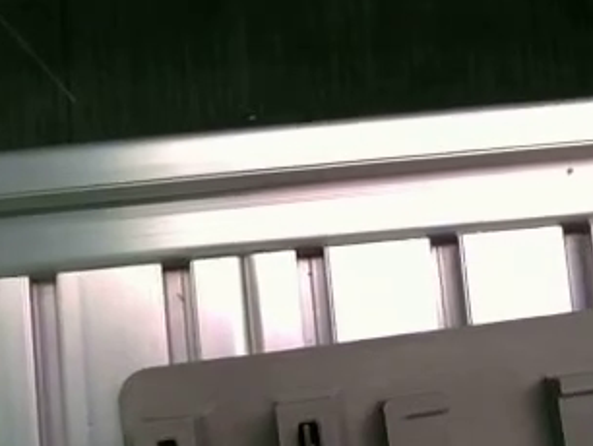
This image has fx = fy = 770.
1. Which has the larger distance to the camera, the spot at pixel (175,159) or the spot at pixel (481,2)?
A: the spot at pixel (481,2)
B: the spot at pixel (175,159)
A
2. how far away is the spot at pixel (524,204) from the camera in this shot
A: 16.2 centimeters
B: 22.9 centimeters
B
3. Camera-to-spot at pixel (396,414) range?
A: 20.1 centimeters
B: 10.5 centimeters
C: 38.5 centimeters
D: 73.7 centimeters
A
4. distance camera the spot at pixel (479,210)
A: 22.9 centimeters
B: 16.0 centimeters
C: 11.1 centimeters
A
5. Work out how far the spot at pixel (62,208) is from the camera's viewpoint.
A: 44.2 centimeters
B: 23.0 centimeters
B
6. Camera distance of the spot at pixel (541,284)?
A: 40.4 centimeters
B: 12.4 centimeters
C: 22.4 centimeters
C
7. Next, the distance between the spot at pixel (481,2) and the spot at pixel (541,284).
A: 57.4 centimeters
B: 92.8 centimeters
B
